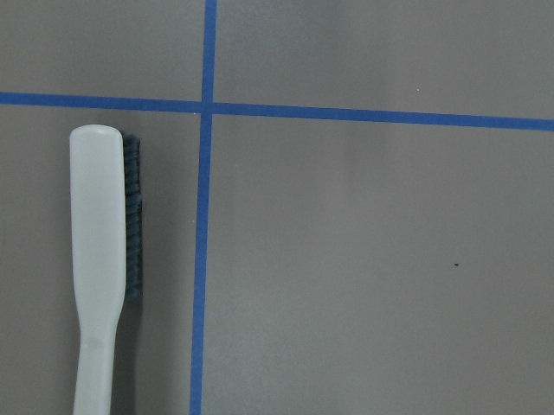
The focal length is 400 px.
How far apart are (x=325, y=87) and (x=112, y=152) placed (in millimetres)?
187

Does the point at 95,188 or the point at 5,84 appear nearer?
the point at 95,188

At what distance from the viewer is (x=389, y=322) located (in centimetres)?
36.4

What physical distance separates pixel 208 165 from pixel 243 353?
17.0 centimetres

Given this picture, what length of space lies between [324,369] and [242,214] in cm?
15.8

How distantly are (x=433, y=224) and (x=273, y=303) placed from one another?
0.531ft

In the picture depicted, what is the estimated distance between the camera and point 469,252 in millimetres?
367

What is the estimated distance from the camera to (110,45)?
344 mm

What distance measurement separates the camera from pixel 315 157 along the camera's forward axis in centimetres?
35.7

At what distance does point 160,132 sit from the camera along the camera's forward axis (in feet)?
1.144

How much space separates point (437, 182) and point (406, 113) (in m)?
0.069

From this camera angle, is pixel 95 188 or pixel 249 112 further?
pixel 249 112

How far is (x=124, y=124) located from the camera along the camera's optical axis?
0.347m

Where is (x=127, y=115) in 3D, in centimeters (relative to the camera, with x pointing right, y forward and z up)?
(-13.0, 34.7, 7.9)

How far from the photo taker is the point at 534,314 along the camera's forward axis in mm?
372

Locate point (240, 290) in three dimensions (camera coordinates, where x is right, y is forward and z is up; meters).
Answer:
(-0.034, 0.356, -0.075)

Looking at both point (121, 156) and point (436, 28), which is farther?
point (436, 28)

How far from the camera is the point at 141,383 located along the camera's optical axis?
353 mm

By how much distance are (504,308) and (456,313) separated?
0.150 feet

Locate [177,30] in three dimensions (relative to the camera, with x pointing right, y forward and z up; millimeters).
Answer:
(-88, 347, 152)

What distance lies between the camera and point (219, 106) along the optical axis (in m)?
0.351

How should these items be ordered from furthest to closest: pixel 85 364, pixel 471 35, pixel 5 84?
pixel 471 35, pixel 5 84, pixel 85 364

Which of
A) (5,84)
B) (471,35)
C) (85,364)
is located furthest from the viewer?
(471,35)
